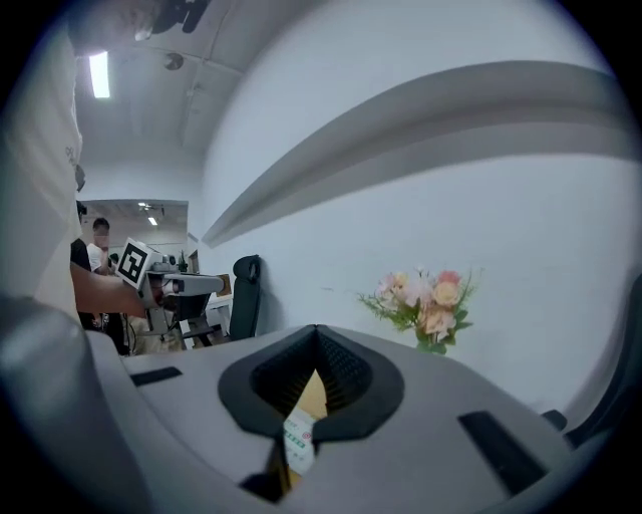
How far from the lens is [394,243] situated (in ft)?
1.380

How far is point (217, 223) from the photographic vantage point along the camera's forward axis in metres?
1.229

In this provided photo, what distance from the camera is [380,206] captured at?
43.7cm

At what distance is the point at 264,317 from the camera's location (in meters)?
1.010

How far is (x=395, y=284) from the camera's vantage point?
0.814 ft

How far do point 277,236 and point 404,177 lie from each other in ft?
2.156

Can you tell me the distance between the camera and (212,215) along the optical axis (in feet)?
4.139

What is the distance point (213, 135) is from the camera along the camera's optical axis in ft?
4.960

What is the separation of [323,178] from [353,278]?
0.404 meters

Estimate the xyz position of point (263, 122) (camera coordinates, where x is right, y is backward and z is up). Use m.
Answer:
(-0.275, -0.574, 0.629)

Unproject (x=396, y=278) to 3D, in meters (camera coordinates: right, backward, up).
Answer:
(0.142, -0.262, -0.047)

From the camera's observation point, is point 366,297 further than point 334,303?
No

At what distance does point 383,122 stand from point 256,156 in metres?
0.559

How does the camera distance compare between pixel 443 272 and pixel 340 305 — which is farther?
pixel 340 305

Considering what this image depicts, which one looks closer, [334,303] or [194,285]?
[194,285]

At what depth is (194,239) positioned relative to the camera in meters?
2.113

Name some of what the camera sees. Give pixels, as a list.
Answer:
- pack (298,441)

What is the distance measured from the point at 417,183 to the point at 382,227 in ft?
0.535
